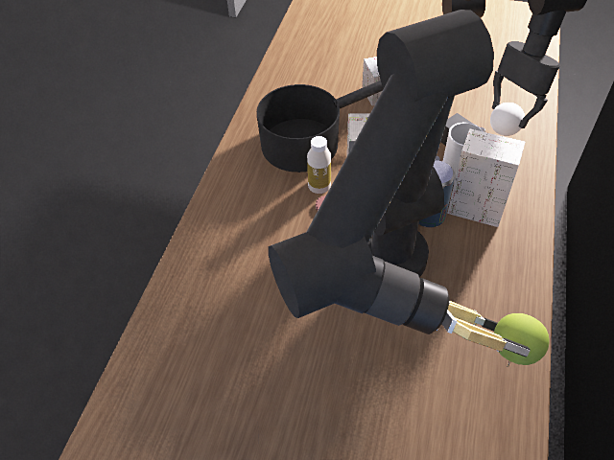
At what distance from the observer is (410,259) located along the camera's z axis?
1113 mm

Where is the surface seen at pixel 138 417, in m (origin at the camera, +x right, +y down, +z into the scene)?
(-0.262, 0.292, 0.979)

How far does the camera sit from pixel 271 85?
148.4 centimetres

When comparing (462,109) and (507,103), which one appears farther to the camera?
(462,109)

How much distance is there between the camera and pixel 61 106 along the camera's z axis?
2486mm

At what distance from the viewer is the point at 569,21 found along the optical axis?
108.89 inches

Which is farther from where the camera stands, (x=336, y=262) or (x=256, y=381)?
(x=256, y=381)

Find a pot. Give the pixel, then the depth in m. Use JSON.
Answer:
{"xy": [301, 121], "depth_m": 1.397}

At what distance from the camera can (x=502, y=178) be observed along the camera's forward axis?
1.10 metres

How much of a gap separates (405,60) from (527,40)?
0.53 metres

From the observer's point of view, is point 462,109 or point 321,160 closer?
point 321,160

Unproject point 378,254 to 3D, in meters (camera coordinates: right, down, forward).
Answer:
(0.126, 0.043, 1.105)

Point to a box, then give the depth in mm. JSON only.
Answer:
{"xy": [484, 176], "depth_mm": 1116}

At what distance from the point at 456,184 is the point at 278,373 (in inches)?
18.51

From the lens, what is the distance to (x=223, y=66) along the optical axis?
8.609ft

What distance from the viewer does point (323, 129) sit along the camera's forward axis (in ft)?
4.52

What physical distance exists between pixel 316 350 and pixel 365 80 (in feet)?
2.22

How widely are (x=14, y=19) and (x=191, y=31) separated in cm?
83.6

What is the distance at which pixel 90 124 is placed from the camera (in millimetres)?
2417
